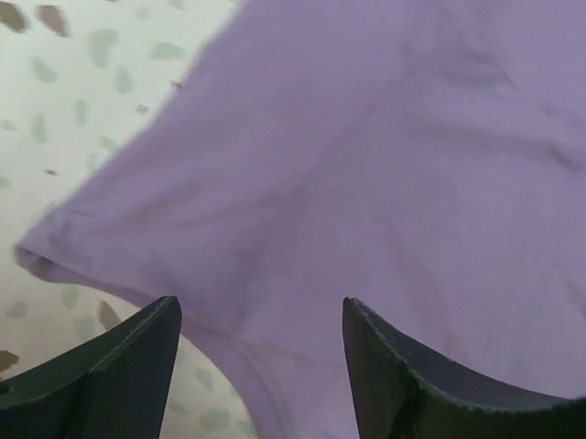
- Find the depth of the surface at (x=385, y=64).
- Its depth is about 24.4 cm.
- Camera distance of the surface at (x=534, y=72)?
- Somewhere near 25.0 cm.
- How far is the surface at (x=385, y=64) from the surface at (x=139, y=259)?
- Looks like 18.4 cm.
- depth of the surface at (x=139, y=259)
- About 24.7 cm.
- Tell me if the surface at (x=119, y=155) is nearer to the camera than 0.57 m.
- yes
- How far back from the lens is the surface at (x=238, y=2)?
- About 23.6 cm.
